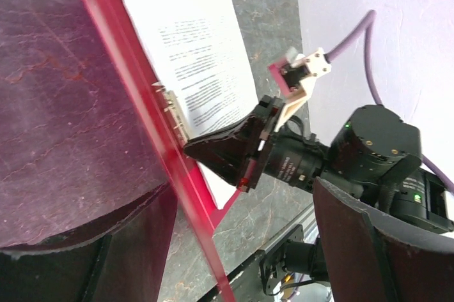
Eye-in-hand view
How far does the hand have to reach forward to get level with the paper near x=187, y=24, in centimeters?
29.6 cm ahead.
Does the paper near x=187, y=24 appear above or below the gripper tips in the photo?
The paper near x=187, y=24 appears above the gripper tips in the photo.
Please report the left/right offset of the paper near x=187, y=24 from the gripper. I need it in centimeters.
About 8.2 cm to the left.
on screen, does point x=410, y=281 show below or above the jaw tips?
Point x=410, y=281 appears below the jaw tips in the shot.
